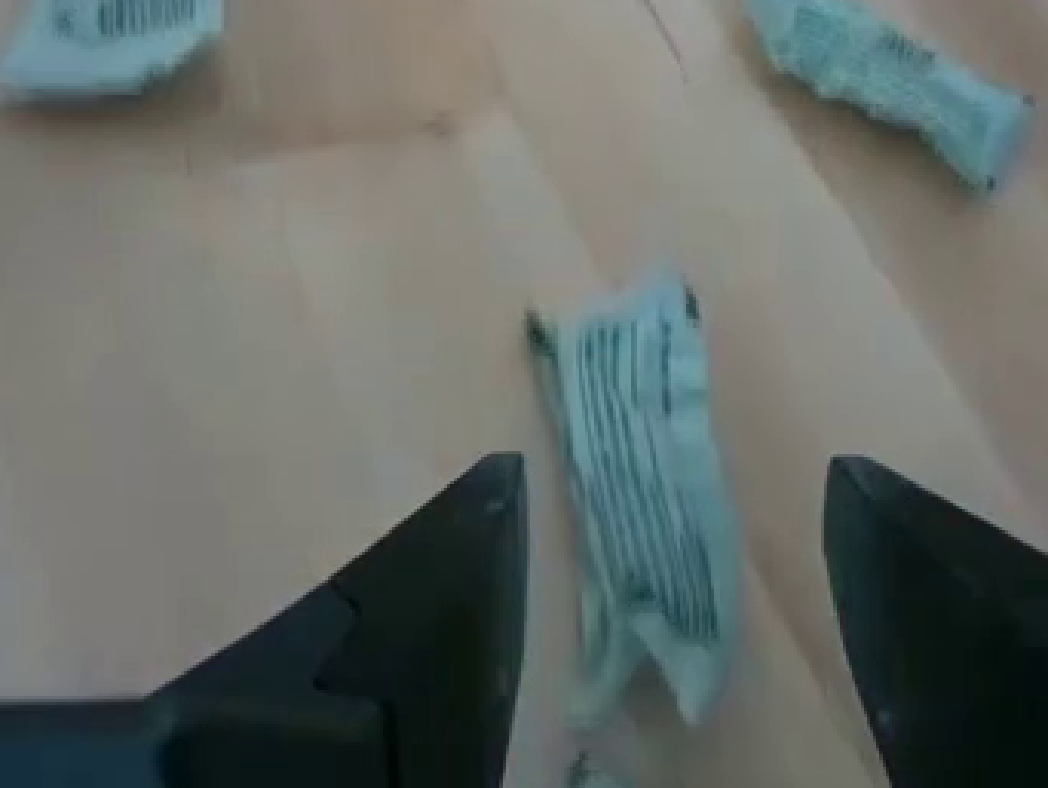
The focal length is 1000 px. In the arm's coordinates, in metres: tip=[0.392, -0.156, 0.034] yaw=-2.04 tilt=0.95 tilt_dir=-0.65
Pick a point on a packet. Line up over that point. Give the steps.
Packet: pixel (638, 489)
Going straight down, the gripper lands at: (649, 543)
Gap right in the picture ≈ -0.001 m
Gap up in the picture ≈ 0.007 m
Picture right, in the arm's axes = (cos(yaw), sin(yaw)) = (cos(-2.04), sin(-2.04)) = (-0.452, -0.892)
Picture up, in the arm's axes = (-sin(yaw), cos(yaw)) = (0.892, -0.452)
Move = gap right * picture right + gap up * picture up = -0.001 * (-0.452, -0.892) + 0.007 * (0.892, -0.452) = (0.007, -0.002) m
Target = tip + move = (0.392, -0.156) + (0.007, -0.002) = (0.399, -0.158) m
Distance to move = sqrt(0.007^2 + (-0.002)^2) = 0.007 m
Lined up to begin with (within 0.02 m)? 0.007 < 0.02, so yes
